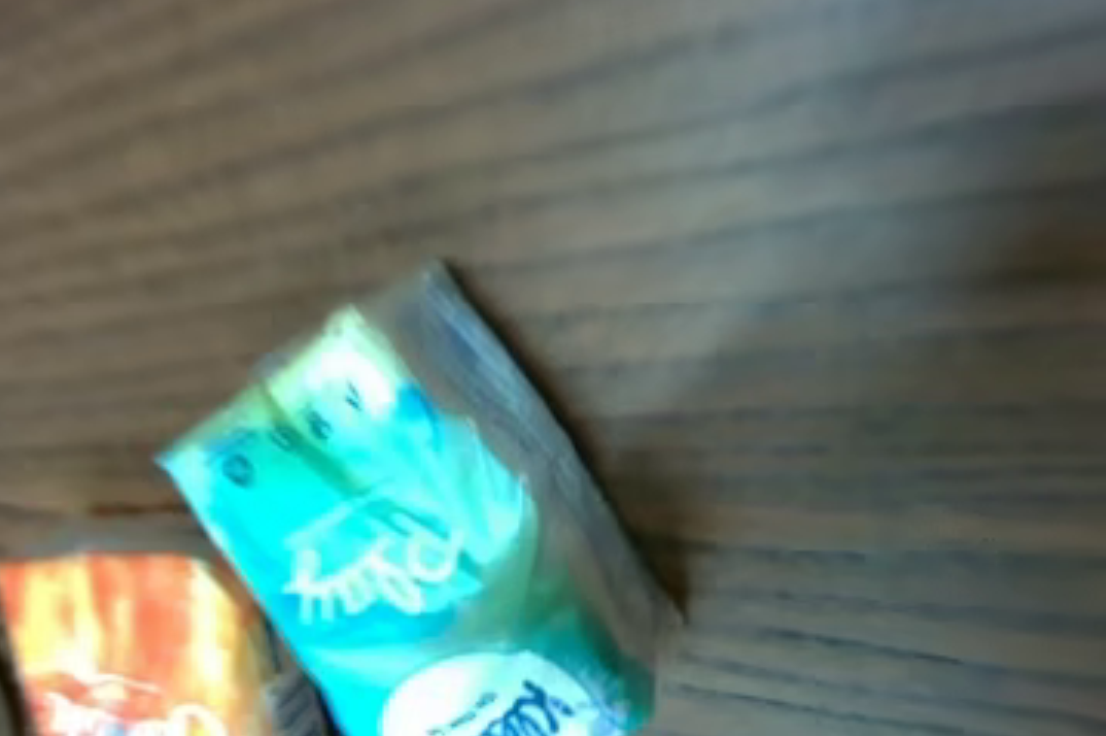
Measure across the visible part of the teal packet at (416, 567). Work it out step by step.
Real span ≈ 5.0 cm
Endpoints: (295, 649), (577, 460)
Span in pixels = sqrt((577 - 295)^2 + (649 - 460)^2) = 339 px
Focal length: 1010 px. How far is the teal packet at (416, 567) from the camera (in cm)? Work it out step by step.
Distance = focal length * real span / span in pixels = 1010 * 5.0 / 339 = 14.9 cm
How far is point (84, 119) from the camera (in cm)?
17.7
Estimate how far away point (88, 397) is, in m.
0.20
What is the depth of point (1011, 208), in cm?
12.5
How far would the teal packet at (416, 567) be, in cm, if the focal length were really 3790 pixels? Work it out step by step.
Distance = focal length * real span / span in pixels = 3790 * 5.0 / 339 = 55.9 cm
